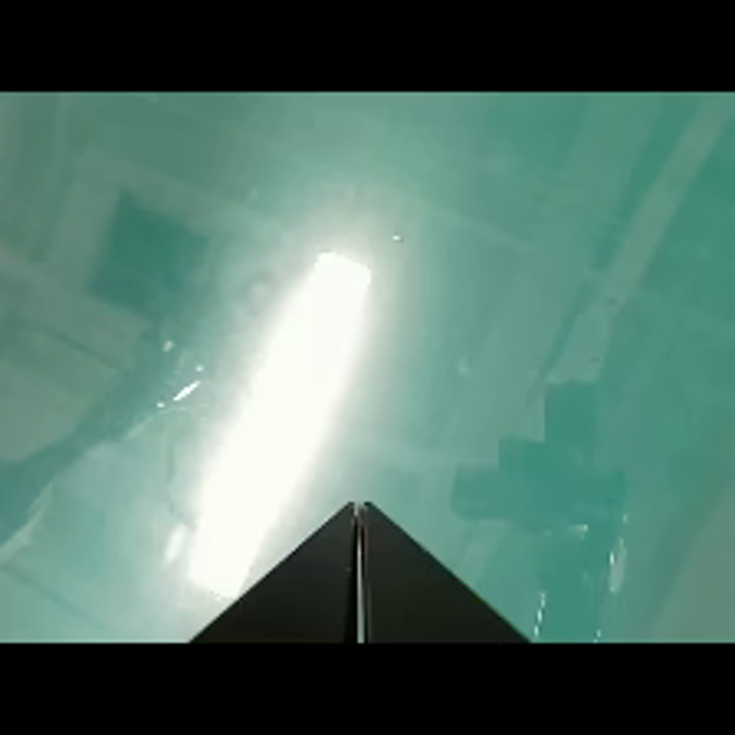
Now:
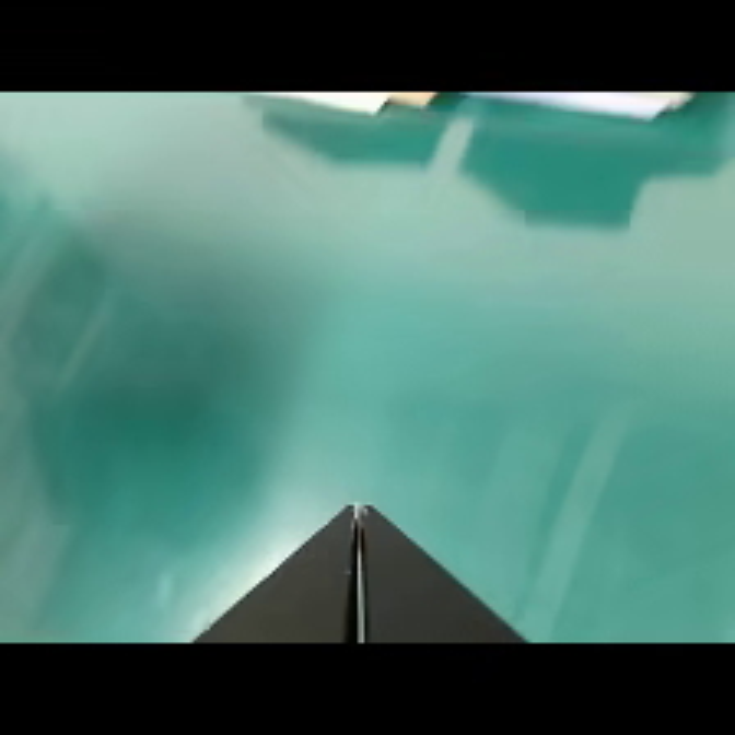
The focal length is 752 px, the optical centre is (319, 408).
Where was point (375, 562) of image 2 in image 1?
on the gripper
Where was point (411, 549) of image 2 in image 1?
on the gripper
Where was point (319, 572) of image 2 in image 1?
on the gripper
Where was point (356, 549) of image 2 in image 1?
on the gripper
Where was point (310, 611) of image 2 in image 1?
on the gripper
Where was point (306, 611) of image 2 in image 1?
on the gripper
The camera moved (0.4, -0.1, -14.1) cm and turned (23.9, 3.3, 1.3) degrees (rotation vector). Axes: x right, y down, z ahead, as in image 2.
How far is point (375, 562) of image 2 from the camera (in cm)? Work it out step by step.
In image 1: it moves with the camera, so can't triangulate
Depth by eye ≈ 13.7 cm
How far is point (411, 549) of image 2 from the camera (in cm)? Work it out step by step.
In image 1: it moves with the camera, so can't triangulate
Depth by eye ≈ 14.0 cm
